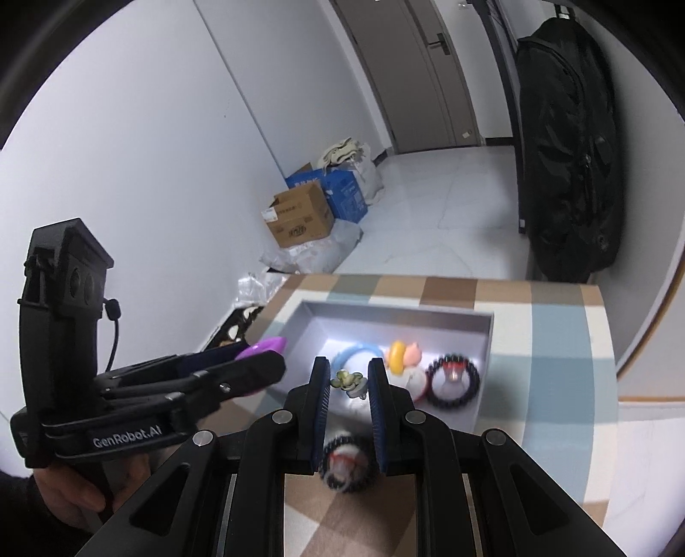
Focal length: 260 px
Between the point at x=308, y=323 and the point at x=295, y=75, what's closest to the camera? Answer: the point at x=308, y=323
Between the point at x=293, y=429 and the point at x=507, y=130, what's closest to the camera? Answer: the point at x=293, y=429
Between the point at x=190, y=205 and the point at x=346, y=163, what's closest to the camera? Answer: the point at x=190, y=205
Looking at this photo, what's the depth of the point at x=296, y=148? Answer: ~135 cm
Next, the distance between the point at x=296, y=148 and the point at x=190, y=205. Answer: ~76 cm
